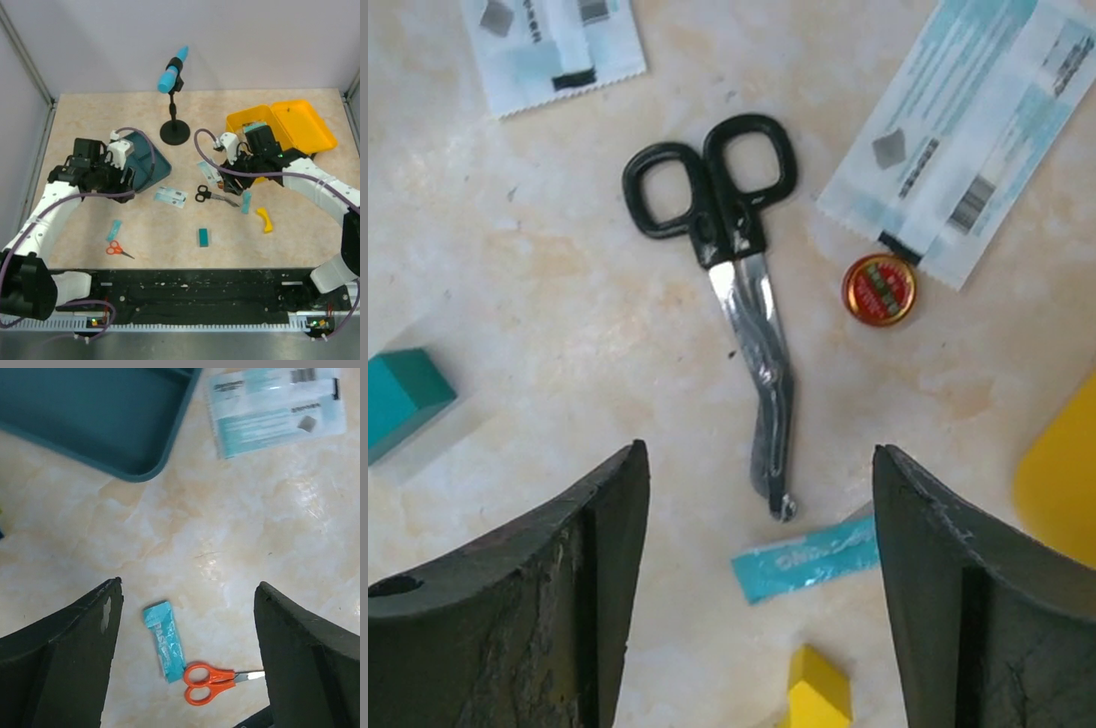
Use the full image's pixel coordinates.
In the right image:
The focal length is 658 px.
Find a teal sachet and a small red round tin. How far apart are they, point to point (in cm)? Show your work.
Teal sachet: at (802, 558), depth ≈ 24.6 cm
Small red round tin: at (880, 289), depth ≈ 23.0 cm
Offset across the image ≈ 10.3 cm
Depth offset = 24.6 - 23.0 = 1.6 cm
Straight-line distance = √(offset across the image² + depth offset²) = √(10.3² + 1.6²) = 10.4 cm
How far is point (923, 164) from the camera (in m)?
0.229
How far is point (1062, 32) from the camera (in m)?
0.220
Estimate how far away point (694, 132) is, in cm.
23.4
